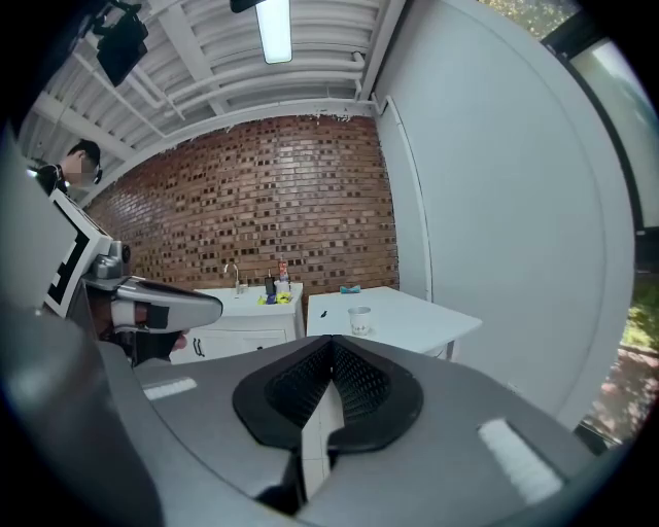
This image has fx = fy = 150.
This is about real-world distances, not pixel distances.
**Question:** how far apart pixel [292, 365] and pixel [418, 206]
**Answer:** Roughly 110.9cm.

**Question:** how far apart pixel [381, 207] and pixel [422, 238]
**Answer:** Roughly 51.1cm.

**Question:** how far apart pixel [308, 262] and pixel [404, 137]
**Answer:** Roughly 121.5cm.

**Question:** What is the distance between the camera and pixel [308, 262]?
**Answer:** Somewhere near 123.3cm.

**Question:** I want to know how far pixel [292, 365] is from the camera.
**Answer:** 6.1cm.

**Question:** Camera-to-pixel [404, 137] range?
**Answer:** Approximately 89.3cm.

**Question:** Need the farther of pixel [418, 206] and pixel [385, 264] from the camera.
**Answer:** I think pixel [385, 264].

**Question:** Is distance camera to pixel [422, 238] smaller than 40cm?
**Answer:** no

